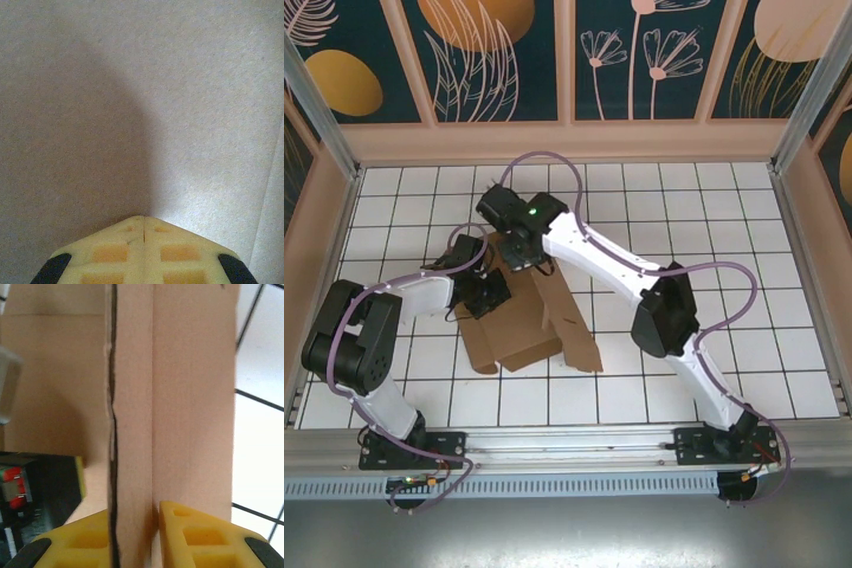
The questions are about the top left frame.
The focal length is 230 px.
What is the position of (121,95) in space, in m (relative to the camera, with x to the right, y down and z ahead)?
(-0.007, -0.016, 0.081)

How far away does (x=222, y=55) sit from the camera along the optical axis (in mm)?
98

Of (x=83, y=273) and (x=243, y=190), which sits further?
(x=243, y=190)

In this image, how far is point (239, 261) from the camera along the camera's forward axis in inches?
2.41

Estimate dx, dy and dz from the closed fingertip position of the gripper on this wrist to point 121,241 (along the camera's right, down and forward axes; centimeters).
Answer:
(-0.6, -0.4, -2.2)

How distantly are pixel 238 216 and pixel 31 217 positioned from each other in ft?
0.307

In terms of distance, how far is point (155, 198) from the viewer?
10.0cm

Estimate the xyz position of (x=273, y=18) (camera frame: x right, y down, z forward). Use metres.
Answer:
(0.057, -0.054, 0.101)

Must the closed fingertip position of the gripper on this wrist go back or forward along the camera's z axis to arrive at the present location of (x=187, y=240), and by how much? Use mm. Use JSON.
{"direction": "back", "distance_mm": 22}

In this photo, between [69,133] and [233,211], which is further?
[233,211]

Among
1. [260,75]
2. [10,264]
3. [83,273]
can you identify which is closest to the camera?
[83,273]

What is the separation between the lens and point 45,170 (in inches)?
2.95

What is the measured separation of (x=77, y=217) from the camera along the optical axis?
8.5 cm

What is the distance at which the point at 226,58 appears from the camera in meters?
0.099

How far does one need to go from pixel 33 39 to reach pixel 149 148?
54 millimetres

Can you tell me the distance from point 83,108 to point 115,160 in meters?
0.023

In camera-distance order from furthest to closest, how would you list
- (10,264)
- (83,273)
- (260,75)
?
(260,75)
(10,264)
(83,273)

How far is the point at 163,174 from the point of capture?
0.099 meters

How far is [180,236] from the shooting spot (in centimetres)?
7.4

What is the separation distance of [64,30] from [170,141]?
5.6 cm

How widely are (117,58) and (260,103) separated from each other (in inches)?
2.77

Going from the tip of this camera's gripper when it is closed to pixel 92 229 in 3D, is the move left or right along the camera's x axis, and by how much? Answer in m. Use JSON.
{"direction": "left", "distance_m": 0.019}

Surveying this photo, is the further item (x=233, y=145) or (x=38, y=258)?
(x=233, y=145)

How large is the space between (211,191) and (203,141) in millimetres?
24

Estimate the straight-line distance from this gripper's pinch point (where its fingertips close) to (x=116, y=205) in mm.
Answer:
14

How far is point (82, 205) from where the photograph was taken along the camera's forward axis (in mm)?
85

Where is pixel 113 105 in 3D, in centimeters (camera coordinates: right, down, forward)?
(-1.0, -1.3, 8.1)
